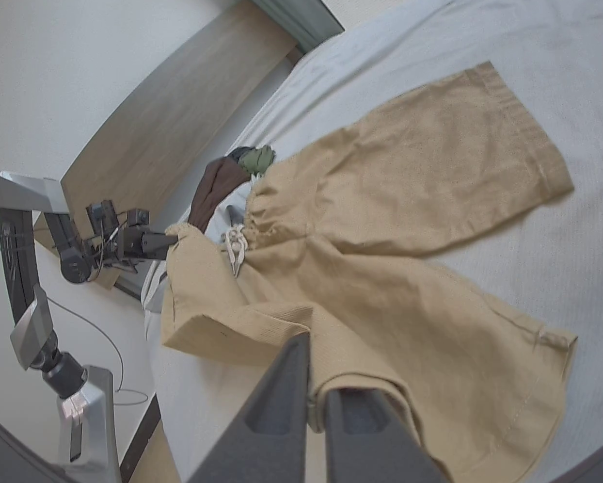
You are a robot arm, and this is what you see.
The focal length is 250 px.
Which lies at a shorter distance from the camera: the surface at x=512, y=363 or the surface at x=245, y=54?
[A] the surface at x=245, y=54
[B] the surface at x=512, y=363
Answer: [B]
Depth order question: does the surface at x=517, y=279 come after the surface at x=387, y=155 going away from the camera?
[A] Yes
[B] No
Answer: [B]
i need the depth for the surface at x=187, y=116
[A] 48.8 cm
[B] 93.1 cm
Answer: [B]
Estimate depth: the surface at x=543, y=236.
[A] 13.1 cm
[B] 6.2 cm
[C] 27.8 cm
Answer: [A]
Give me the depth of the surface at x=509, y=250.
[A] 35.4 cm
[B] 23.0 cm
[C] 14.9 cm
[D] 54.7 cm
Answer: [C]
